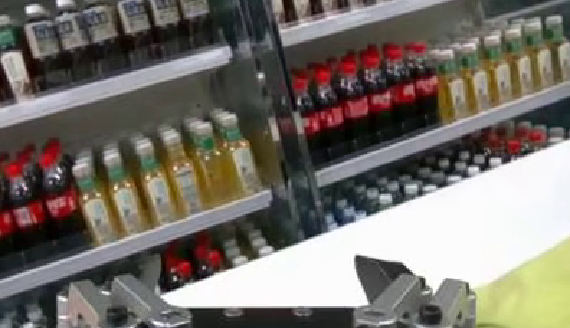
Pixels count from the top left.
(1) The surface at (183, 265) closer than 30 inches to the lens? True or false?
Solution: false
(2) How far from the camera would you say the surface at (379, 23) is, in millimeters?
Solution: 1516 millimeters
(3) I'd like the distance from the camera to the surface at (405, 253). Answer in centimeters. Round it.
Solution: 57 centimeters
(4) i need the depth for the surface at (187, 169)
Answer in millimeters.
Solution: 1098 millimeters
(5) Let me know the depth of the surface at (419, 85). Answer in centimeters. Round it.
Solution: 129 centimeters
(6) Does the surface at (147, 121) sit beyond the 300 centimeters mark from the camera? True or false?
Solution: false
